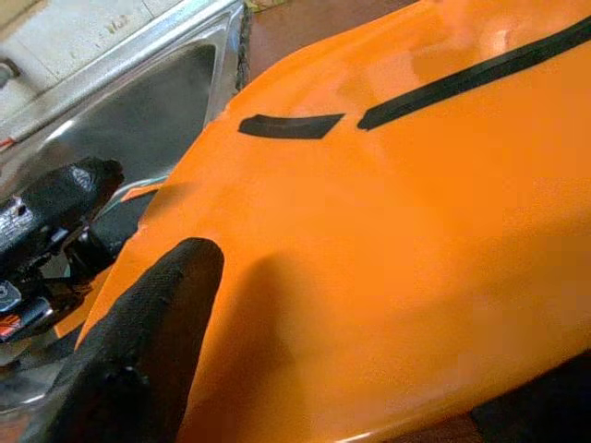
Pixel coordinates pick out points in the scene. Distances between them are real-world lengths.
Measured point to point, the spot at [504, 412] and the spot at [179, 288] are 2.9 inches apart.
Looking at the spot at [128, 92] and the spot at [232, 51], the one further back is the spot at [128, 92].
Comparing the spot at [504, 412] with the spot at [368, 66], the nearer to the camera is the spot at [504, 412].
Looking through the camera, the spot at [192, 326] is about 3.0 inches away.
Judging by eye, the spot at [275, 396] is 3.2 inches from the camera.
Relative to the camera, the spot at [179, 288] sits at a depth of 3.1 inches.
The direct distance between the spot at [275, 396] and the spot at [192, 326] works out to 1.0 inches.
